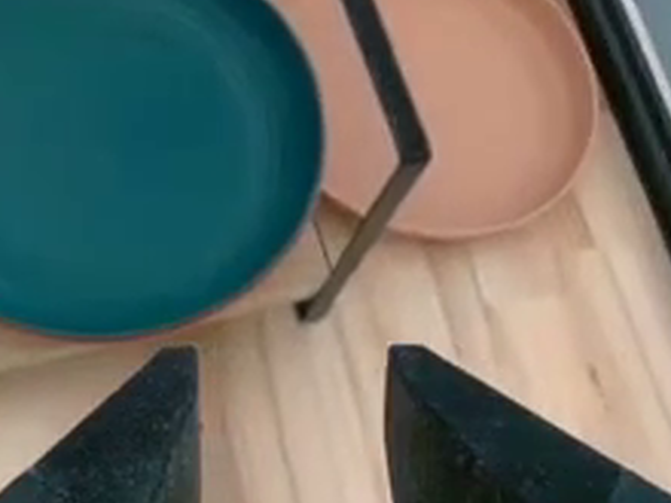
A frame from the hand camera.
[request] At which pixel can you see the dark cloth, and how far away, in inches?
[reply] The camera can't see the dark cloth from here.
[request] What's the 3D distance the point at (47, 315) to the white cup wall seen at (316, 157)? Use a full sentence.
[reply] I'd need a view that shows the white cup wall, and this one doesn't.
[request] how far away is the dark teal plate seen at (96, 126) from the camera in this shot
Use a full sentence.
[reply] Seen from the camera, the dark teal plate seen at (96, 126) lies at a depth of 16.4 in.
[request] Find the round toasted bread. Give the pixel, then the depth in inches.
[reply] I don't see the round toasted bread anywhere in the frame.
